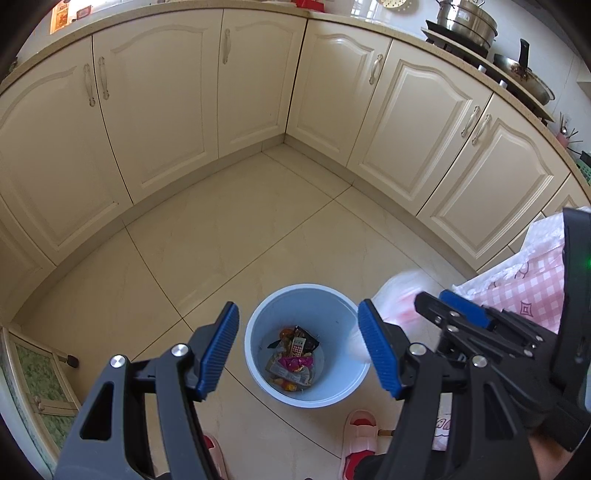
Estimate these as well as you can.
more distant: the surface at (x=122, y=257) or the surface at (x=426, y=195) = surface at (x=426, y=195)
more distant: the surface at (x=426, y=376) or the surface at (x=173, y=92) = surface at (x=173, y=92)
more distant: the surface at (x=232, y=240) or the surface at (x=255, y=339) = surface at (x=232, y=240)
